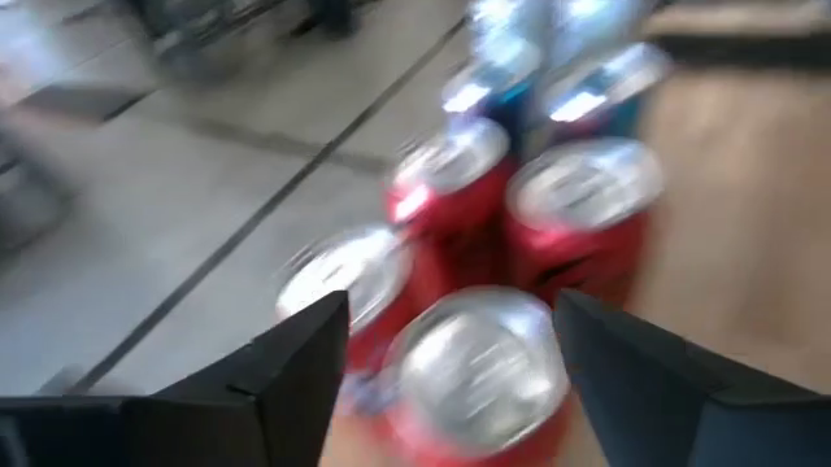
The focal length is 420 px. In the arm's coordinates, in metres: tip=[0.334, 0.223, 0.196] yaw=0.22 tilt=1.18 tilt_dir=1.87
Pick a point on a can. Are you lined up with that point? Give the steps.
Can: pixel (481, 363)
Where the gripper would land if it went straight down: (471, 374)
Offset right in the image ≈ 0.003 m
Offset up in the image ≈ 0.002 m
Image right, in the arm's axes = (cos(yaw), sin(yaw)) = (cos(0.22), sin(0.22)) = (0.976, 0.218)
Image up, in the arm's axes = (-sin(yaw), cos(yaw)) = (-0.218, 0.976)
Move = offset right · image right + offset up · image up = 0.003 · (0.976, 0.218) + 0.002 · (-0.218, 0.976) = (0.002, 0.003) m
Goal = tip + move = (0.334, 0.223) + (0.002, 0.003) = (0.336, 0.226) m
Distance to move = √(0.002² + 0.003²) = 0.004 m
Lined up (within 0.02 m)? 0.004 < 0.02, so yes
